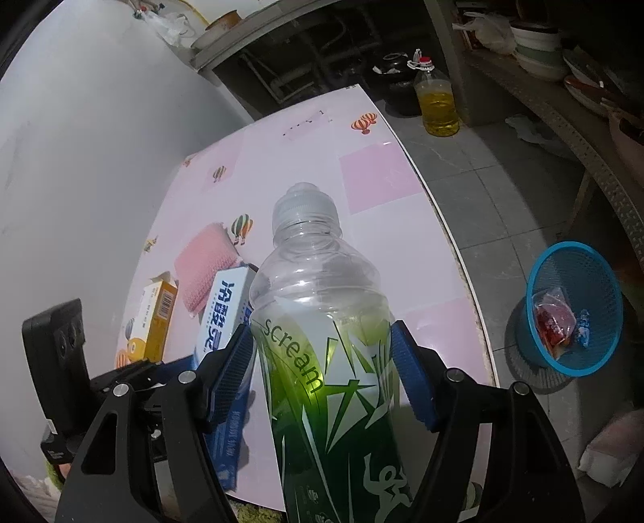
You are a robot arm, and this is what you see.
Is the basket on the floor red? No, it is blue.
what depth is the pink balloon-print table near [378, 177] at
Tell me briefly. I'd estimate 23.1 cm.
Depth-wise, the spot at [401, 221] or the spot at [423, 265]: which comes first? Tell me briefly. The spot at [423, 265] is nearer the lens.
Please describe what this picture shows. A black gripper with blue pads is positioned around a clear and green plastic bottle on a pink and white table, with small boxes and a pink item beside it and a blue basket on the tiled floor.
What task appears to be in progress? The gripper appears to be grasping a plastic bottle on the table.
